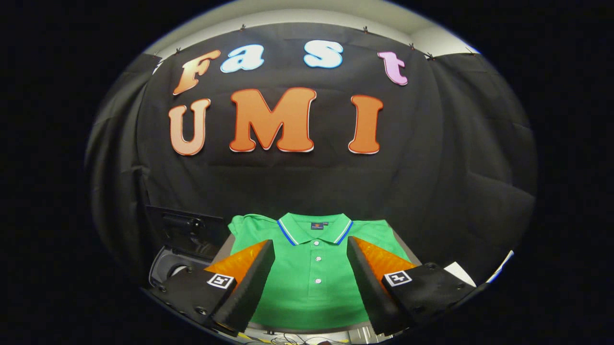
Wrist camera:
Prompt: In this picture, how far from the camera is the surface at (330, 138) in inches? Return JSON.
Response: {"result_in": 26.8}

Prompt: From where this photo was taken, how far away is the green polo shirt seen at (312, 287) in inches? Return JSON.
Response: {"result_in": 6.0}

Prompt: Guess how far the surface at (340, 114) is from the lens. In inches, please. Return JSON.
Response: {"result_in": 25.7}

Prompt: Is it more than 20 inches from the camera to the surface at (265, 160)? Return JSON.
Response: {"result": true}

